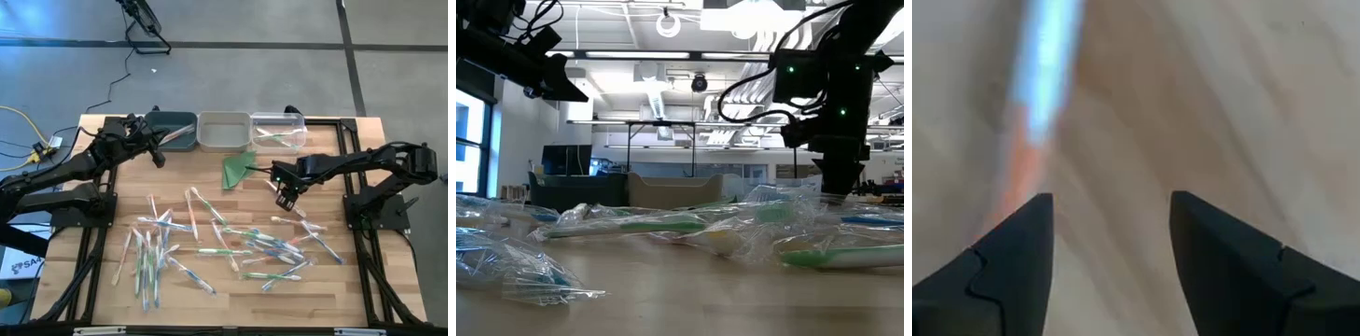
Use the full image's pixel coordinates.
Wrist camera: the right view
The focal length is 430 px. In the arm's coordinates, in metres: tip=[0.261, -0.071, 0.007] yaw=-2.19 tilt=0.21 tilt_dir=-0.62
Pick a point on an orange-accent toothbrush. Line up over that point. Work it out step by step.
Orange-accent toothbrush: pixel (1042, 67)
Spot straight below the gripper: (1113, 183)
Gap right in the image ~ -0.021 m
Gap up in the image ~ 0.036 m
Image right, in the arm's axes = (cos(yaw), sin(yaw)) = (cos(-2.19), sin(-2.19)) = (-0.580, -0.814)
Image up, in the arm's axes = (-sin(yaw), cos(yaw)) = (0.814, -0.580)
Move = gap right * image right + gap up * image up = -0.021 * (-0.580, -0.814) + 0.036 * (0.814, -0.580) = (0.041, -0.004) m
Goal = tip + move = (0.261, -0.071) + (0.041, -0.004) = (0.302, -0.075) m
Distance to move = sqrt(0.041**2 + (-0.004)**2) = 0.041 m
Lined up to begin with (within 0.02 m)? 0.041 >= 0.02, so no
